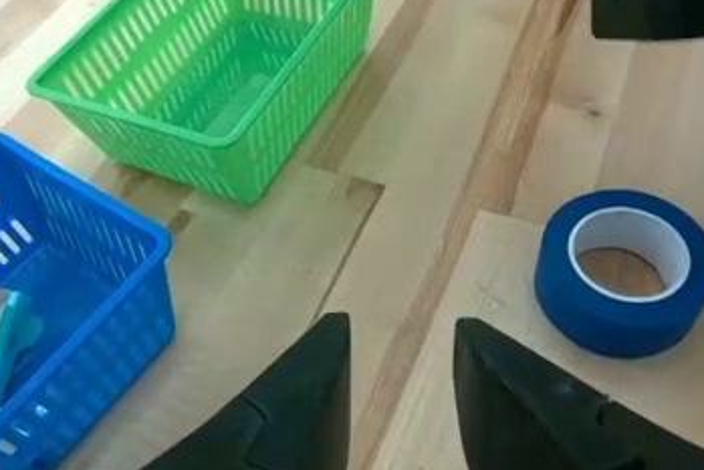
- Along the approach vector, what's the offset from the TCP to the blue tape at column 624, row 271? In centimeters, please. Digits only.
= 14.1
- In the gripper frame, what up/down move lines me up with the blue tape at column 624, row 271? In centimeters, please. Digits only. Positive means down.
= 4.8
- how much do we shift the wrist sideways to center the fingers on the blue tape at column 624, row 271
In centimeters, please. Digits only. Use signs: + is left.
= -10.1
